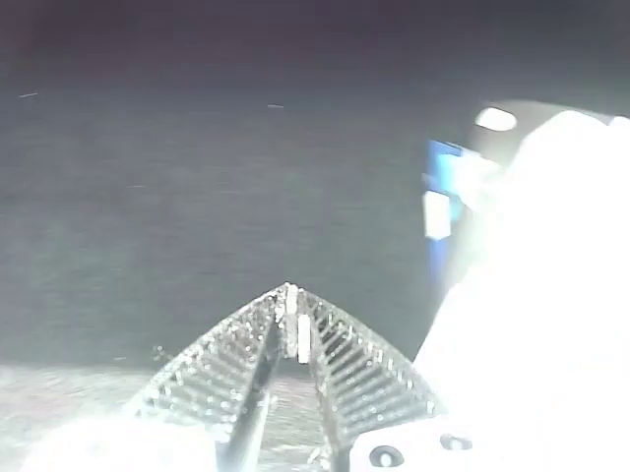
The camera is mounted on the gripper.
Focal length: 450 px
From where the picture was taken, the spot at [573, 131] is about 16 centimeters away.
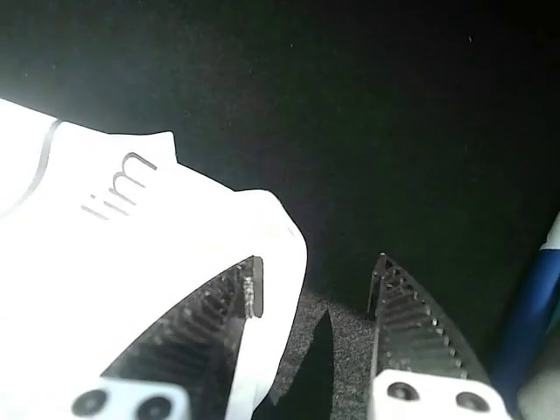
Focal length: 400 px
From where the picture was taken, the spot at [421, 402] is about 7 centimeters away.
